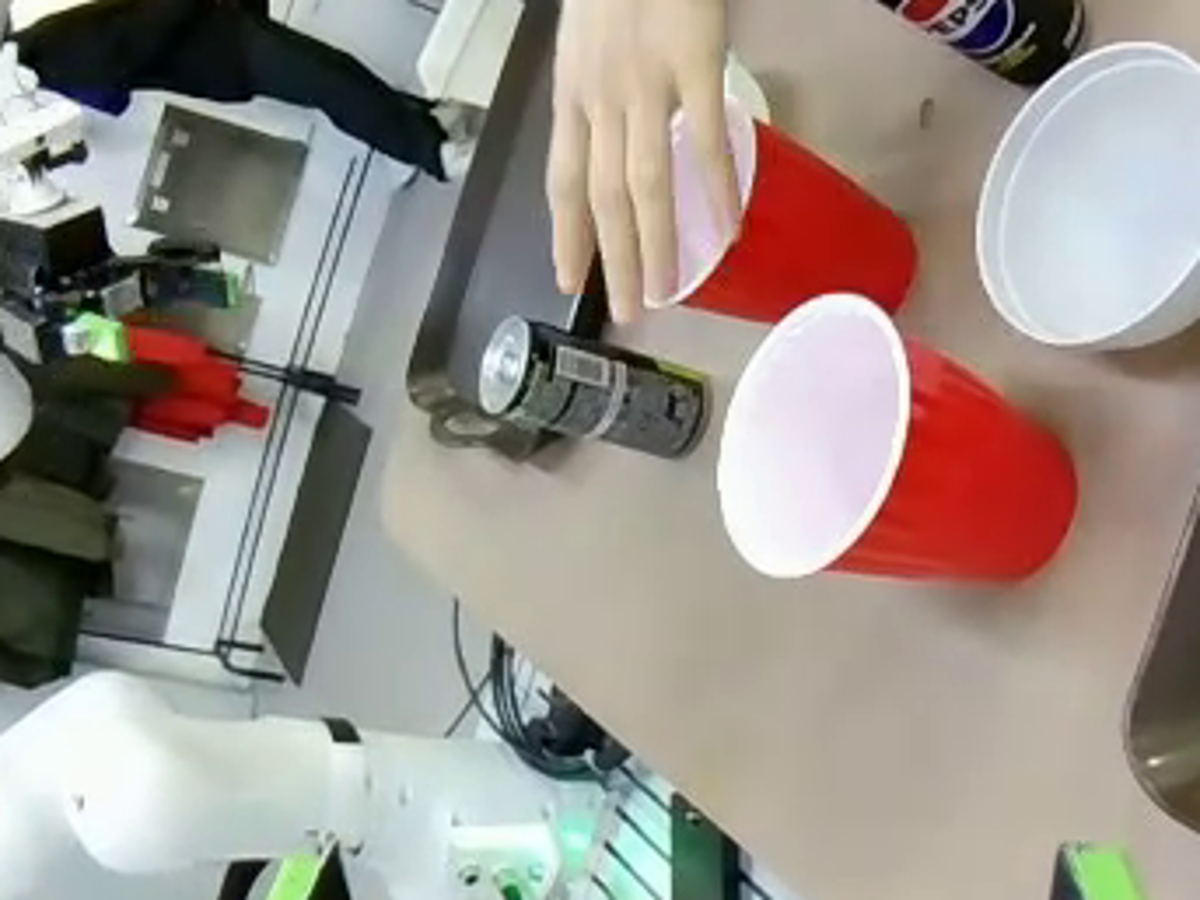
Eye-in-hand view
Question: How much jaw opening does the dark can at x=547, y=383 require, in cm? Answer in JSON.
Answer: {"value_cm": 4.9}

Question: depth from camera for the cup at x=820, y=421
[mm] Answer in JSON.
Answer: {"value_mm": 460}

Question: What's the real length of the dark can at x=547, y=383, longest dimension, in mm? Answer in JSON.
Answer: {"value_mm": 121}

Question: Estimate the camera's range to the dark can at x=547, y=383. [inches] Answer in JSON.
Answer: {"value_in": 25.5}

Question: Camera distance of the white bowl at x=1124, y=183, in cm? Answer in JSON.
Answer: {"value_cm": 45.8}

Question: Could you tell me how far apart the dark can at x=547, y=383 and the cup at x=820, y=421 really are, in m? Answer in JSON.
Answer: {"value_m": 0.224}

